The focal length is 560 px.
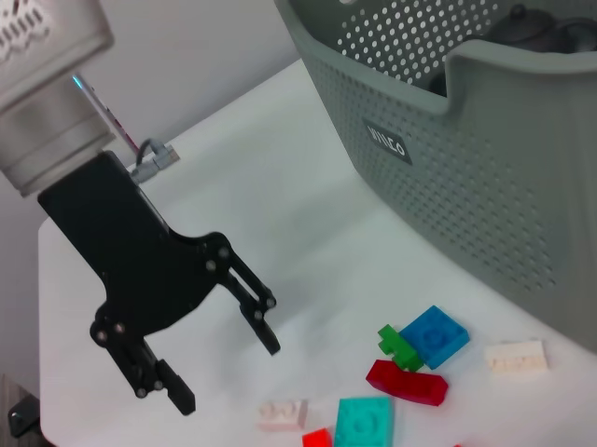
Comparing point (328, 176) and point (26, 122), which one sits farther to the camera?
point (328, 176)

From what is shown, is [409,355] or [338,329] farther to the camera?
[338,329]

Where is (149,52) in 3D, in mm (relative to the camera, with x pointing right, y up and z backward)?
(-194, 220, -715)

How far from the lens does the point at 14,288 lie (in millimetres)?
800

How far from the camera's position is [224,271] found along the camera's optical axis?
32.2 centimetres

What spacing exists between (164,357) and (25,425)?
49.94 inches

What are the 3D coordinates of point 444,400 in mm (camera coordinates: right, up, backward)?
(81, -101, -329)

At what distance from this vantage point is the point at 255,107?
72.8 centimetres

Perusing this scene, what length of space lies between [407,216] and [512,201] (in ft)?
0.513

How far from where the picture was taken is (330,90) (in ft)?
1.351

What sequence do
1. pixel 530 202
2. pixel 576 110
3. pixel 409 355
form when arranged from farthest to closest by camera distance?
pixel 409 355 → pixel 530 202 → pixel 576 110

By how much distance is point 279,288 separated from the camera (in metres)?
0.459

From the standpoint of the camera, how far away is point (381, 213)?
0.471m

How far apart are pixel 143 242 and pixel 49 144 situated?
6.6 centimetres

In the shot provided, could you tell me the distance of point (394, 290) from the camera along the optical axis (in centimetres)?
40.6

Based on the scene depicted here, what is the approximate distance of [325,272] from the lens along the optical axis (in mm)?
449

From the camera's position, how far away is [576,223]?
0.783ft

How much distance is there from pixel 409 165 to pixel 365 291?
4.38 inches

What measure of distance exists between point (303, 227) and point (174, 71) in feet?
1.158

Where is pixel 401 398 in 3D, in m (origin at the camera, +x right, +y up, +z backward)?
(0.058, -0.103, -0.340)

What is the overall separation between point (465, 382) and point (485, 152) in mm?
145

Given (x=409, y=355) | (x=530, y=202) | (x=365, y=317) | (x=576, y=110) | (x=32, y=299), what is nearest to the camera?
(x=576, y=110)

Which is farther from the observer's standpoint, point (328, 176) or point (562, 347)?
point (328, 176)
